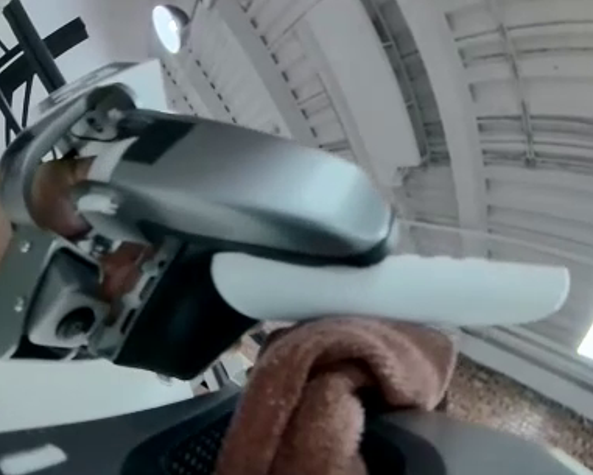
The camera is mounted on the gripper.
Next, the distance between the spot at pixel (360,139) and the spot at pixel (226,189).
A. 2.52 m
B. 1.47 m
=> A. 2.52 m
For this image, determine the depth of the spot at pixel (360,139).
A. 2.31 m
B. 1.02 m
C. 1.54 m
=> A. 2.31 m
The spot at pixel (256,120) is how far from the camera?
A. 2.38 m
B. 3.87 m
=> B. 3.87 m
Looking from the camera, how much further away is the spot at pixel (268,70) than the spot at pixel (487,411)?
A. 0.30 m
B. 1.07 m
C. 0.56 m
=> B. 1.07 m
